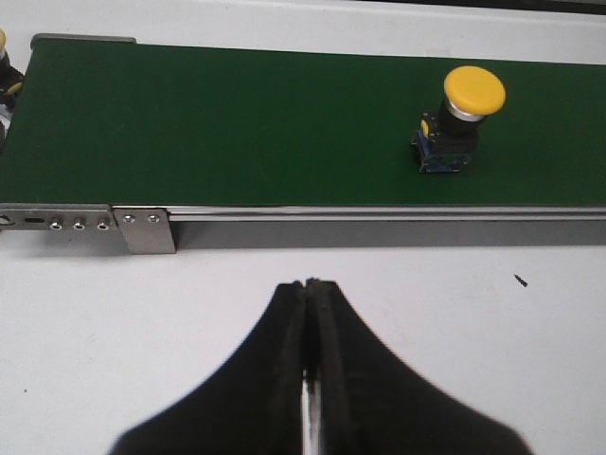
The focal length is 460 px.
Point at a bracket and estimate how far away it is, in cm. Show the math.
Position in the image: (144, 230)
Edges: (121, 231), (170, 231)
Size in the image = 170 - 121 = 49 px
True size ≈ 3.3 cm
Distance = focal length * true size / size in the image = 460 * 3.3 / 49 = 31.0 cm
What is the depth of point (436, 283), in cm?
37.7
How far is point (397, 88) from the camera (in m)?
0.386
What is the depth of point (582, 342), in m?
0.367
